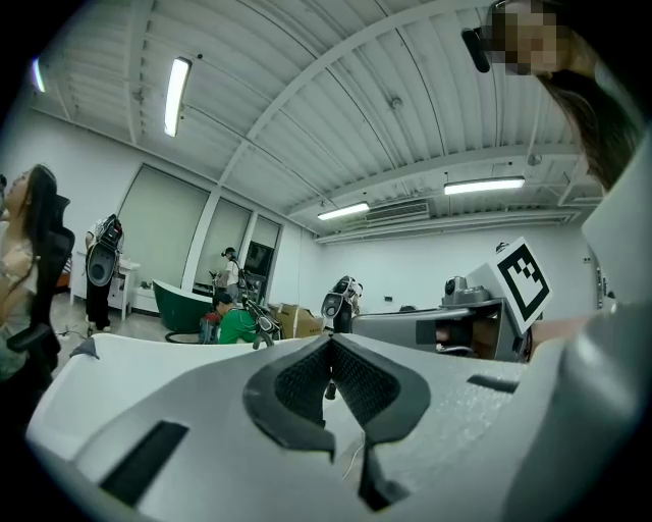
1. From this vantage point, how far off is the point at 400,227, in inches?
The point at 400,227 sits about 120.8 in away.
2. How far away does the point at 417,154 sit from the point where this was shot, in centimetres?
171.8 cm from the camera.
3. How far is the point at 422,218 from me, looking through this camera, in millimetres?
2789 mm from the camera.
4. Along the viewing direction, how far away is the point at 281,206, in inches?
Somewhere near 144.1 in.
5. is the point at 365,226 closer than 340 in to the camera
Yes
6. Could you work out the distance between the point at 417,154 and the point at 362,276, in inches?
112.9 in or so.
